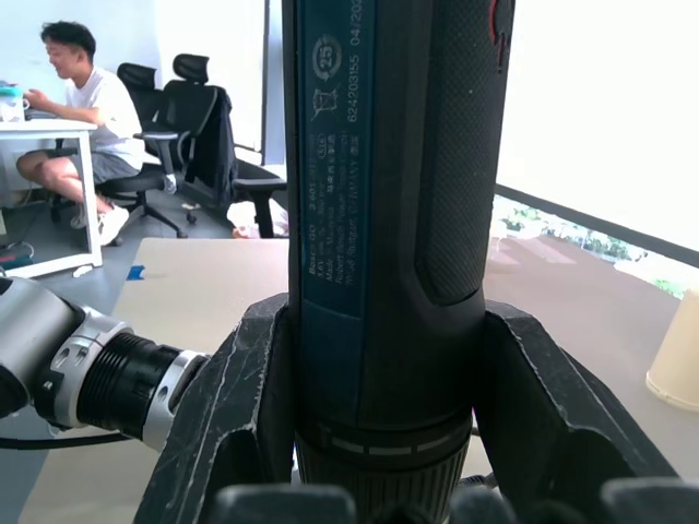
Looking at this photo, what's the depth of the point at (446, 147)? Approx. 6.2 cm.
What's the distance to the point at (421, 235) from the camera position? Approx. 6.5 cm.
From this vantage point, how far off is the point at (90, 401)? Approx. 23.9 cm.
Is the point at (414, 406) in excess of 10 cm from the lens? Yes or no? No.
